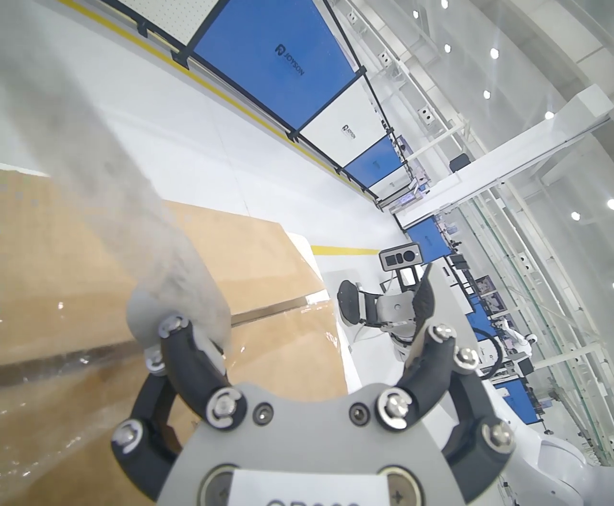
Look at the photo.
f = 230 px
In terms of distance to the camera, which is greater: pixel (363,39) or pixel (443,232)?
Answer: pixel (443,232)
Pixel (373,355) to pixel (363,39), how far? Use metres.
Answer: 5.85 m
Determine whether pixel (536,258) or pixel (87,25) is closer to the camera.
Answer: pixel (87,25)
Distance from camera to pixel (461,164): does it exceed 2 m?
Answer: yes
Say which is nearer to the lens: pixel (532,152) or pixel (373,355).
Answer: pixel (373,355)
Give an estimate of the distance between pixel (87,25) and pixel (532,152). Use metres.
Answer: 5.81 m
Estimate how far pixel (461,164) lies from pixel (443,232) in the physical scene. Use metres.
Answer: 1.64 m
